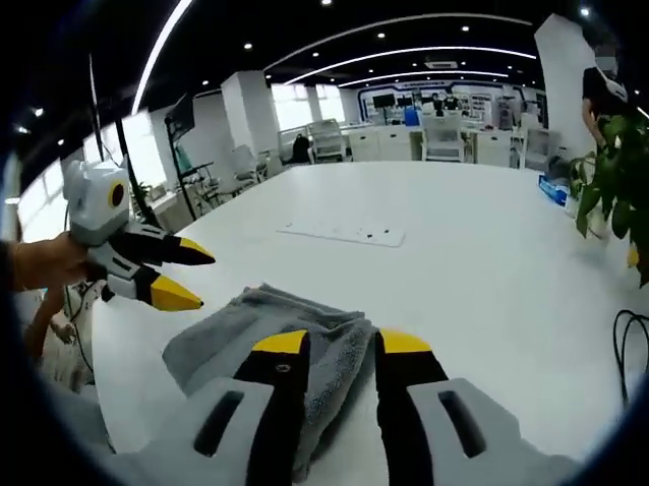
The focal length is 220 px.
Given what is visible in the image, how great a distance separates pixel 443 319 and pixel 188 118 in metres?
2.06

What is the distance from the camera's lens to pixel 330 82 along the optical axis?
5.49 meters

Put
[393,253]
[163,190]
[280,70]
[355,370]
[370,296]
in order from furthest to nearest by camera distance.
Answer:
1. [280,70]
2. [163,190]
3. [393,253]
4. [370,296]
5. [355,370]

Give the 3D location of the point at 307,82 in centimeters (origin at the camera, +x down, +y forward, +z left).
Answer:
(-476.7, 513.3, 56.6)

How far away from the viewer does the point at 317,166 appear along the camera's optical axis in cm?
103.4

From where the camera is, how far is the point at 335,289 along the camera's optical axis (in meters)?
0.29

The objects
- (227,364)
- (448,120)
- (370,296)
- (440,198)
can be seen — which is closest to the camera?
(227,364)

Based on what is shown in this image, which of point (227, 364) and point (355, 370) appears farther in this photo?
point (227, 364)

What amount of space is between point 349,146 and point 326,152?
12.86 inches

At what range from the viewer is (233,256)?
0.43 meters

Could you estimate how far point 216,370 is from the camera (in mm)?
192

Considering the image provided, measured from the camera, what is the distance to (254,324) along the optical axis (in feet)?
0.81

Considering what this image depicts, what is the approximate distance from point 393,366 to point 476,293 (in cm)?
22.4

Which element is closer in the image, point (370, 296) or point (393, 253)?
point (370, 296)

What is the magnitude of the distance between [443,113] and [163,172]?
5152mm

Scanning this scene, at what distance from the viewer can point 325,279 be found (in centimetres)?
31.6

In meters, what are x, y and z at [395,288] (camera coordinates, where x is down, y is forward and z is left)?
(0.060, 0.269, -0.092)

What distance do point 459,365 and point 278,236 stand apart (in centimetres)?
41.3

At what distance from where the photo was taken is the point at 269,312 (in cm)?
26.0

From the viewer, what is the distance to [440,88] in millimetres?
4435

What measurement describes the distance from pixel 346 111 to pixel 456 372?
7.23 m

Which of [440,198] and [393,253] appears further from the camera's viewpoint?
[440,198]

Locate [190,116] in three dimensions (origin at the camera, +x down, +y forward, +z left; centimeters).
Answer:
(-104.7, 132.3, 114.6)
